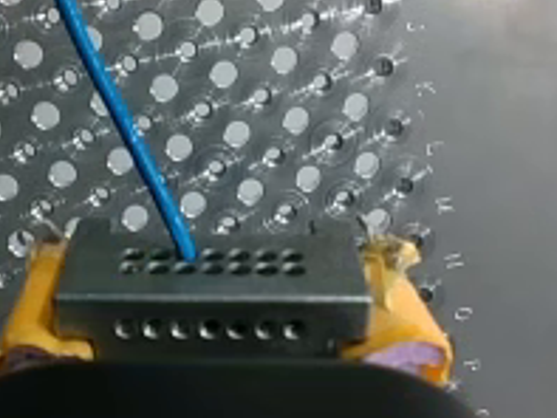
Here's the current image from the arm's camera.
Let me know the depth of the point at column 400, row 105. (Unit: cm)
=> roughly 28.5 cm
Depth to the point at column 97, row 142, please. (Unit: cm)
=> roughly 27.9 cm
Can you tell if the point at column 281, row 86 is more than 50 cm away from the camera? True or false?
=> false
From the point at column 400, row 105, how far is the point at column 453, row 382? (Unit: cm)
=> roughly 10.2 cm
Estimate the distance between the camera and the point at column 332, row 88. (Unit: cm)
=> roughly 28.2 cm
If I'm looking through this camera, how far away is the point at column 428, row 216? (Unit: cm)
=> roughly 29.5 cm
